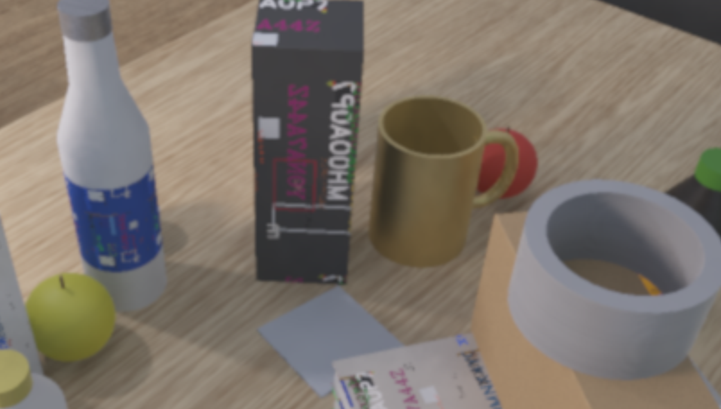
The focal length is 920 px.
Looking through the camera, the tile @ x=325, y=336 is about 65.2 cm away.
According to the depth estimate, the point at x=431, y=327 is 66.9 cm from the camera.
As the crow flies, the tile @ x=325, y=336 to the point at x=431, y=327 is 7.9 cm.
